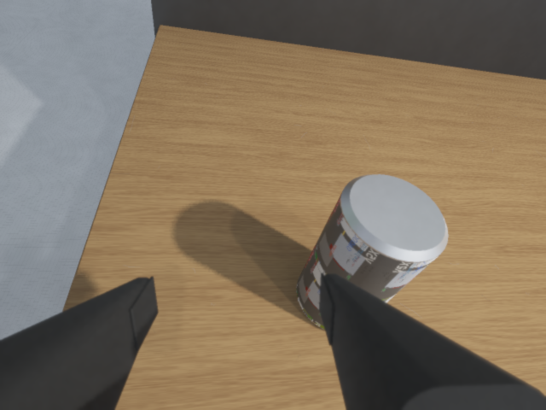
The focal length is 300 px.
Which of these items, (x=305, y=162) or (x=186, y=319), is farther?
(x=305, y=162)

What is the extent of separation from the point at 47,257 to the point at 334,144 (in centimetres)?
92.4

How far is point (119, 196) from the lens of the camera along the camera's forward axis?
30.0 centimetres

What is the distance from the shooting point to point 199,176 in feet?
1.103

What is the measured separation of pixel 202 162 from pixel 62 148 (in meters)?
1.133

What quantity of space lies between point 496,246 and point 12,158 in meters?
1.451

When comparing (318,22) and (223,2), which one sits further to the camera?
(318,22)

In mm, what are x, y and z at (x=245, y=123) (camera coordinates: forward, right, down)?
(416, -38, -111)

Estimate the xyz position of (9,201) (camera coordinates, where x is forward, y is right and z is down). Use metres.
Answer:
(0.999, -0.865, -0.013)

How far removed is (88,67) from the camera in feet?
5.194

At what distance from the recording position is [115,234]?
0.272m

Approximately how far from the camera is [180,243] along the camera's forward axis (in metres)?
0.278

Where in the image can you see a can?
(374, 240)

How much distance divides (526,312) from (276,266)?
0.814 feet

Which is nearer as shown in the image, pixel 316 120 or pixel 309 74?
pixel 316 120

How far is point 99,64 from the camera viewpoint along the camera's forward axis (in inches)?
63.88

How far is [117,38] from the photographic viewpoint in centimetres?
184.0

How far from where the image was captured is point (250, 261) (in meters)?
0.278
